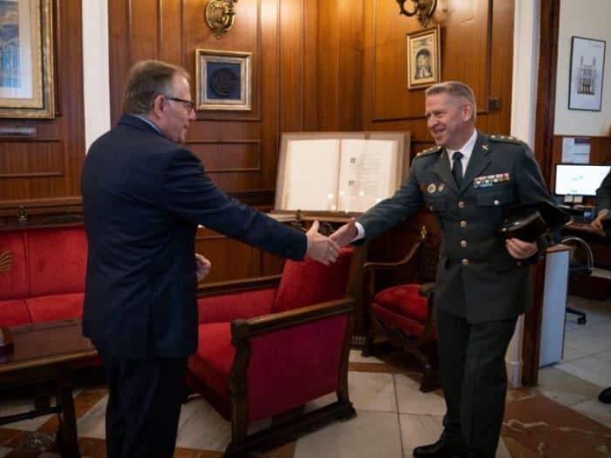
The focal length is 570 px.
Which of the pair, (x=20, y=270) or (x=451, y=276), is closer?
(x=451, y=276)

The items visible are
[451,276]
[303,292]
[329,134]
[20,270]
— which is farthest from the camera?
[329,134]

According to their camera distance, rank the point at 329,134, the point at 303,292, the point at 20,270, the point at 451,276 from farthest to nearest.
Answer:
the point at 329,134 > the point at 20,270 > the point at 303,292 > the point at 451,276

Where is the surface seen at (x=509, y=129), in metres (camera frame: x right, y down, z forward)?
(1.13, -0.55, 3.11)

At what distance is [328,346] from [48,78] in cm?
242

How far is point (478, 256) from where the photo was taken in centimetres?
211

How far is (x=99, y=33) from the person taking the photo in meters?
3.62

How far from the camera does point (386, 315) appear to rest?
137 inches

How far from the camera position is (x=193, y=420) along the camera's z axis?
9.22 ft

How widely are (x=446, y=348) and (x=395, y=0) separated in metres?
2.46

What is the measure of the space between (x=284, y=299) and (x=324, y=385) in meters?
0.47

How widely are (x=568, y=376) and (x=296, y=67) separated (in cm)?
291

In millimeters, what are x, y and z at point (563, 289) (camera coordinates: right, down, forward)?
(1555, 367, 3389)

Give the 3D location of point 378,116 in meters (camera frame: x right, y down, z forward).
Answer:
(0.55, -0.84, 4.22)

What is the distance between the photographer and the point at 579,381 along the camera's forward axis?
328cm

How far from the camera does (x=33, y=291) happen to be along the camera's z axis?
339 centimetres

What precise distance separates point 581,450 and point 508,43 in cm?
211

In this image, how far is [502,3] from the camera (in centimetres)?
313

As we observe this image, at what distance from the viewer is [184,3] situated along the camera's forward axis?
13.0 ft

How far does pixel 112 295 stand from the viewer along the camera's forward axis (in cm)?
165

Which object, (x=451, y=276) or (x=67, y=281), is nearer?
(x=451, y=276)

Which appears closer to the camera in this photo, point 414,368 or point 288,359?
point 288,359

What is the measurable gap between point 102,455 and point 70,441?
0.63ft
